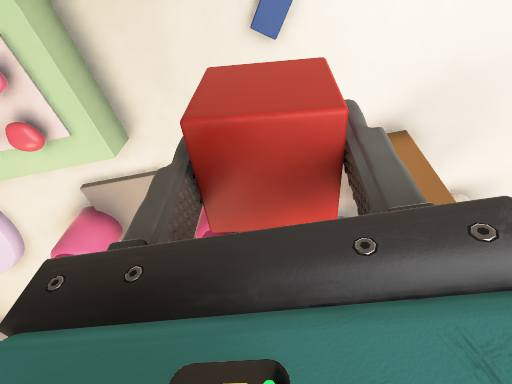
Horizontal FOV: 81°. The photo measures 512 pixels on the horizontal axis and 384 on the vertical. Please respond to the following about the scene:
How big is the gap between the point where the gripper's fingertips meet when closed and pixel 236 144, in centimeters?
4.2

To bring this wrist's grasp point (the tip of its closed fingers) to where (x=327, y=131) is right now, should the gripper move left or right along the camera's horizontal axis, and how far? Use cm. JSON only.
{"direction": "right", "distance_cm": 1.9}

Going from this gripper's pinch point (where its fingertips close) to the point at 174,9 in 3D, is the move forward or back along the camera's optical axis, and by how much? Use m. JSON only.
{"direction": "forward", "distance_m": 0.229}

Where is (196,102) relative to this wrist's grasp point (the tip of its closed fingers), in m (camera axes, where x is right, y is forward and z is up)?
(-0.029, -0.032, 0.006)

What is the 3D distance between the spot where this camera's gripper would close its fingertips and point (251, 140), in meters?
0.041

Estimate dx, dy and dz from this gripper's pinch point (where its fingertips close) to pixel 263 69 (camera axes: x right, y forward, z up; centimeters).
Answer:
(-0.3, -1.0, 2.8)

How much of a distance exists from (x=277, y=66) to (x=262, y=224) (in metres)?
0.074

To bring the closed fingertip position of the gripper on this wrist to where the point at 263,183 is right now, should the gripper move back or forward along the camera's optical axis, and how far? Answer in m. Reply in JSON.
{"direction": "back", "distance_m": 0.027}

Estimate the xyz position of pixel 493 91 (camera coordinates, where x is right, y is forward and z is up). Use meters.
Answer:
(0.336, 0.425, 0.142)

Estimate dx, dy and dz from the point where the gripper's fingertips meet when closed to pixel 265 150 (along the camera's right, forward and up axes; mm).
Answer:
(-3, -37, -13)

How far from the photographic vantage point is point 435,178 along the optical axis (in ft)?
1.228

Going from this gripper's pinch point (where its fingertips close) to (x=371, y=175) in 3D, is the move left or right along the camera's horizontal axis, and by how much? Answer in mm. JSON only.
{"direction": "right", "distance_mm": 30}

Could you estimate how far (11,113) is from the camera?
0.410 meters

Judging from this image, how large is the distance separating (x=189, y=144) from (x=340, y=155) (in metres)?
0.057

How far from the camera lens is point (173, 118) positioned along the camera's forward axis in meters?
0.475

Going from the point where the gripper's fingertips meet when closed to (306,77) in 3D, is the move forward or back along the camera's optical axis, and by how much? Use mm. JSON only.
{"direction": "back", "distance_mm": 23}

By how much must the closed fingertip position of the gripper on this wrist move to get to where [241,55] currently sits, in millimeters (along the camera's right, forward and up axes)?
(-26, 260, 158)

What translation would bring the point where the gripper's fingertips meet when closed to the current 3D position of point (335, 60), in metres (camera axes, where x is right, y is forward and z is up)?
(0.102, 0.259, 0.150)

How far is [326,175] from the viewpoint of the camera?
0.119 metres

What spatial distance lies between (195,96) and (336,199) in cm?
7.3
